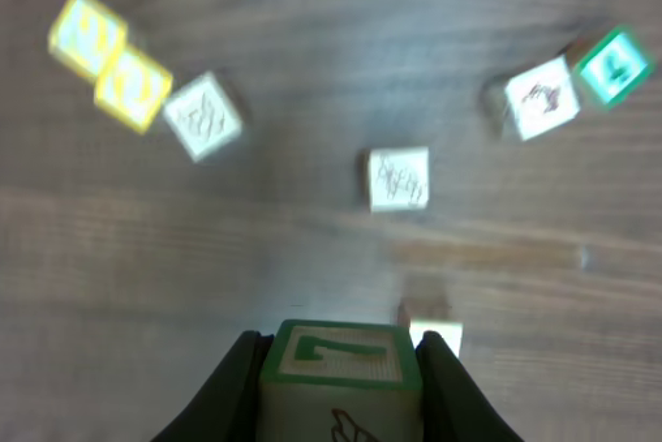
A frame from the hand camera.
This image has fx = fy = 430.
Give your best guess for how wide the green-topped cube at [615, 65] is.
1.3 inches

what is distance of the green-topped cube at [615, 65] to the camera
8.2 inches

